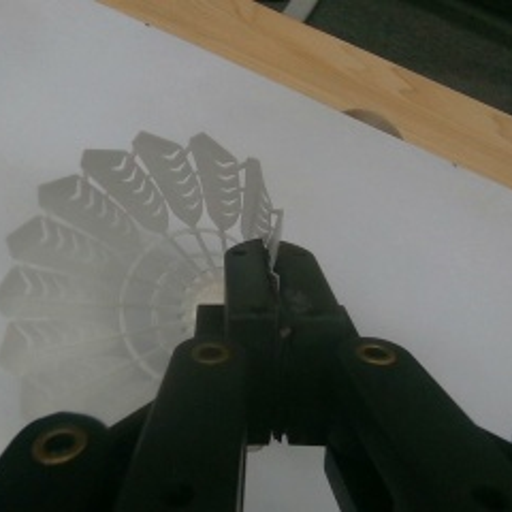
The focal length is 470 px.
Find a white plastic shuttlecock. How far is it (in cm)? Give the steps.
Position in the image: (141, 218)
Endpoints: (22, 388), (212, 142)
Span in pixels = sqrt((212 - 22)^2 + (388 - 142)^2) = 311 px
Actual span ≈ 11.4 cm
Distance = focal length * actual span / span in pixels = 470 * 11.4 / 311 = 17.2 cm
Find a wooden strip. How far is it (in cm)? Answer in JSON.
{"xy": [446, 122], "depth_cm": 32.2}
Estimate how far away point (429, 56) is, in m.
1.377
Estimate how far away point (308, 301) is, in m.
0.086
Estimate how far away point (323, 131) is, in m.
0.265
